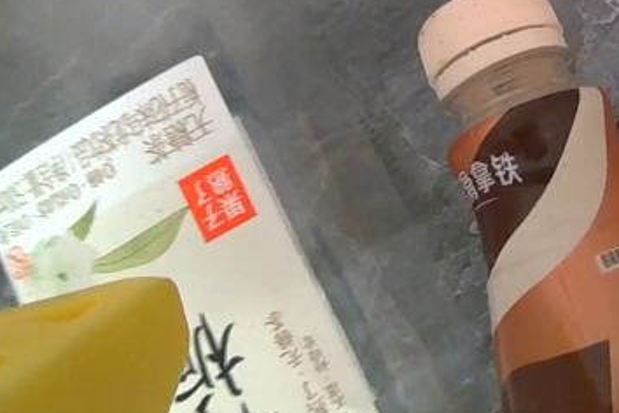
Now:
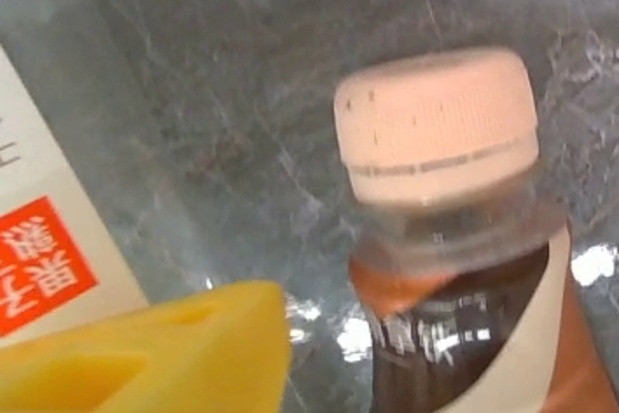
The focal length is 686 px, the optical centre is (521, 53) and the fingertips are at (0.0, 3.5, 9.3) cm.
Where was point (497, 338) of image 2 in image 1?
[553, 155]
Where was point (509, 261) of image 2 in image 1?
[547, 95]
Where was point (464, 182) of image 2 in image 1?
[503, 53]
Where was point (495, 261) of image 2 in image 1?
[536, 97]
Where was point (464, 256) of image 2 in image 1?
[513, 99]
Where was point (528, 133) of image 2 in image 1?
[550, 24]
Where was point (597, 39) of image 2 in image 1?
out of view
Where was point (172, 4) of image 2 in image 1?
[317, 40]
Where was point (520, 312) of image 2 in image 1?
[566, 133]
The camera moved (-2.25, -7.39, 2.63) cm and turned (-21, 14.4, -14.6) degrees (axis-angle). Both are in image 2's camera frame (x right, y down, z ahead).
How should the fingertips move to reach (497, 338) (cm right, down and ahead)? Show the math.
Same point in image 1: (553, 155)
Lens distortion: small
Without the rotation = (553, 155) rotated by (21, -14.4, 14.6) degrees = (383, -117)
Parallax in y = -117 - 338 = -455 px
Pixels from centre = -117 - 53 = -170 px
Depth = (focal length * move down - pixels from centre * move ahead) / parallax = (686 * (-7.39) - (-170) * 2.63) / (-455) = (-5069.54 - (-447.1)) / (-455) = -4622.44 / (-455) = 10.2 cm
Right of the camera = (x - centre x) * depth / focal length = (497 - 521) * 10.2 / 686 = -0.4 cm
Down from the camera = (y - centre y) * depth / focal length = (338 - 53) * 10.2 / 686 = 4.2 cm
From the fingertips = (right, down, depth) - fingertips = (-0.4, 4.2, 10.2) - (0.0, 3.5, 9.3) = (-0.4, 0.7, 0.9) cm
Between the fingers? maybe
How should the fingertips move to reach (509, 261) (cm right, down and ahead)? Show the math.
Same point in image 1: (547, 95)
Lens distortion: small
Without the rotation = (547, 95) rotated by (21, -14.4, 14.6) degrees = (391, -182)
Parallax in y = -182 - 261 = -443 px
Pixels from centre = -182 - 53 = -235 px
Depth = (focal length * move down - pixels from centre * move ahead) / parallax = (686 * (-7.39) - (-235) * 2.63) / (-443) = (-5069.54 - (-618.05)) / (-443) = -4451.49 / (-443) = 10.0 cm
Right of the camera = (x - centre x) * depth / focal length = (509 - 521) * 10.0 / 686 = -0.2 cm
Down from the camera = (y - centre y) * depth / focal length = (261 - 53) * 10.0 / 686 = 3.0 cm
From the fingertips = (right, down, depth) - fingertips = (-0.2, 3.0, 10.0) - (0.0, 3.5, 9.3) = (-0.2, -0.5, 0.7) cm
Between the fingers? maybe
